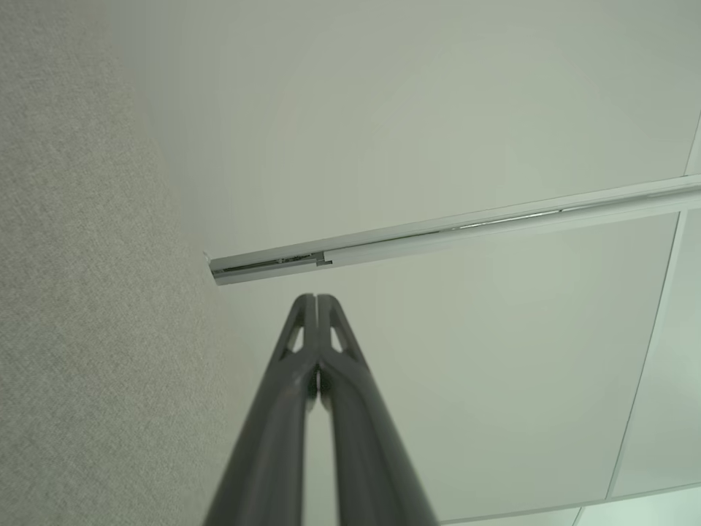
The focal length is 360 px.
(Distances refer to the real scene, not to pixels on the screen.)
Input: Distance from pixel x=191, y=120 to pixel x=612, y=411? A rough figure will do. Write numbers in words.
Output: one thousand three hundred ninety-two millimetres
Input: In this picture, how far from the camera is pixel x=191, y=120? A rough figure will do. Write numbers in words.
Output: six hundred thirty-six millimetres
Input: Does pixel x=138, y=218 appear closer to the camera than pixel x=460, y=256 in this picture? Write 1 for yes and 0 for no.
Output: 1
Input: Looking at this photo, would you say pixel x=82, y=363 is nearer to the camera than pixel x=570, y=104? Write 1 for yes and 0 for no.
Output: 1
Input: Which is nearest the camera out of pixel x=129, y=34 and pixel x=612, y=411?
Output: pixel x=129, y=34
